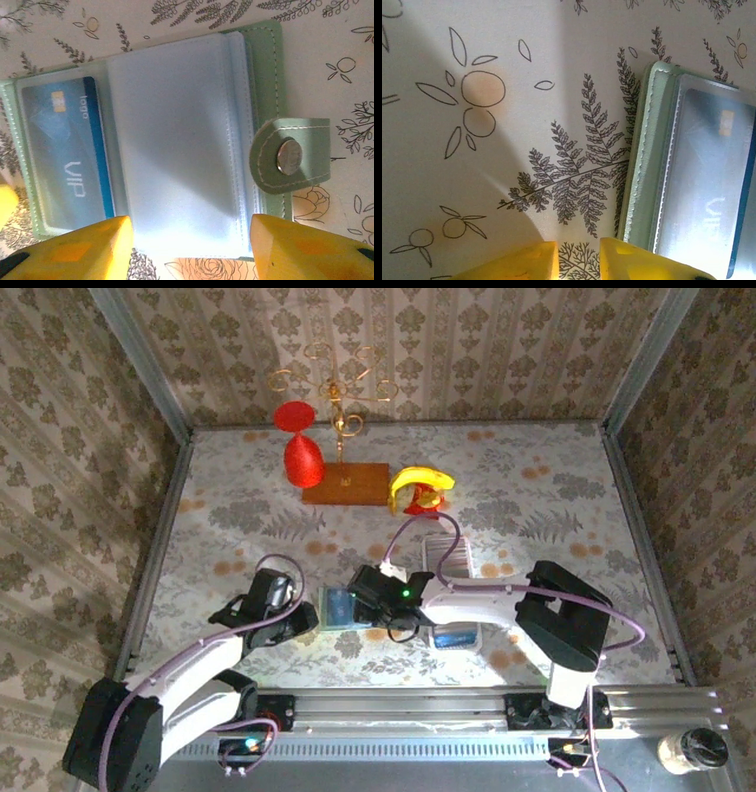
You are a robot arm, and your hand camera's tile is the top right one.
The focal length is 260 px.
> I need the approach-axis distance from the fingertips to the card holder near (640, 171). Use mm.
18 millimetres
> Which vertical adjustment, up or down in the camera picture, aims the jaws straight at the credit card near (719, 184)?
up
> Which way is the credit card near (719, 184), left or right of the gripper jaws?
right
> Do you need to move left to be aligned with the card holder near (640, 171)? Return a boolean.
false
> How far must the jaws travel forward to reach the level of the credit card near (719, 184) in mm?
29 millimetres
